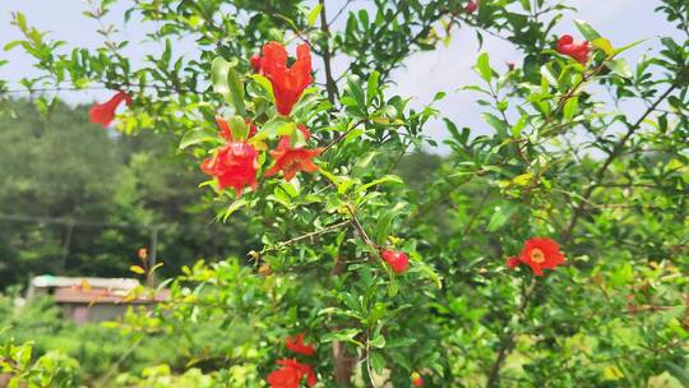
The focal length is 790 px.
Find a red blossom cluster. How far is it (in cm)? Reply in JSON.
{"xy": [286, 153], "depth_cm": 58.1}
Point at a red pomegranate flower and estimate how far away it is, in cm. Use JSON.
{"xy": [285, 74], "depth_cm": 58.6}
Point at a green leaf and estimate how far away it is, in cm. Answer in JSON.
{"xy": [229, 83], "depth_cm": 57.7}
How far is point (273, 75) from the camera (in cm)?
58.8
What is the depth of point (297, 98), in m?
0.595
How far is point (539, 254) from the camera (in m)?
0.846
